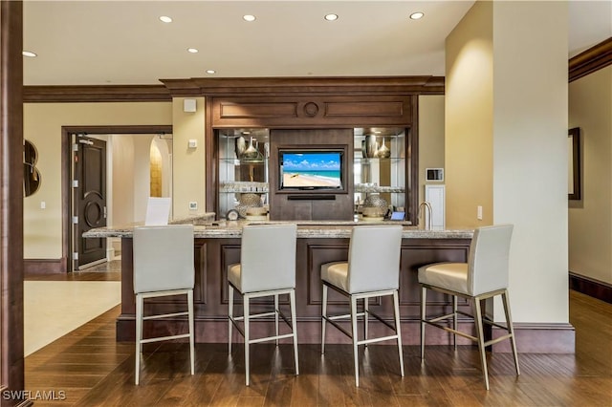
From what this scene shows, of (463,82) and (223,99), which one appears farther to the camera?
(223,99)

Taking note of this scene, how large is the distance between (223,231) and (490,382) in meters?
2.12

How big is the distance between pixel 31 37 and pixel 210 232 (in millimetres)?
2991

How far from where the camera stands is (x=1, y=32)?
1.98m

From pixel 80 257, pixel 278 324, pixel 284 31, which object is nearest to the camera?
pixel 278 324

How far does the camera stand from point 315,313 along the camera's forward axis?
3062mm

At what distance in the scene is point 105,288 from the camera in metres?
4.95

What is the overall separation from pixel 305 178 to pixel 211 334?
2.78m

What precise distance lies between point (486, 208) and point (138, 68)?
174 inches

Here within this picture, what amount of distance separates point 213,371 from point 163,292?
2.14 feet

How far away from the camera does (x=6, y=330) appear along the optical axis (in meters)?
1.99

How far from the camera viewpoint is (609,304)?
13.4ft

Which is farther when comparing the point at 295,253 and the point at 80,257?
the point at 80,257

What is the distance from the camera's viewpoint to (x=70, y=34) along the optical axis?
148 inches

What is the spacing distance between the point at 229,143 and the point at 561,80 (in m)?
4.18

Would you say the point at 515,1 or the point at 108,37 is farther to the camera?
the point at 108,37

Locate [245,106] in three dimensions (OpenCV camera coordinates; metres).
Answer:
(-0.87, -1.38, 5.28)

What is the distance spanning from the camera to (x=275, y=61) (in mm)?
4496

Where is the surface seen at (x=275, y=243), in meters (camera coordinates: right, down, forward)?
(-0.21, 0.27, 2.52)

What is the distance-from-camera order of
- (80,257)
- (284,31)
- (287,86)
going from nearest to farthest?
(284,31), (287,86), (80,257)

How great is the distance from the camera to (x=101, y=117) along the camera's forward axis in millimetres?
5809

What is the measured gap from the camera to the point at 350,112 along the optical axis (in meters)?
5.24

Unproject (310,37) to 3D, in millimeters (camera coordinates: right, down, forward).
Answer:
(44, -1711, 3816)
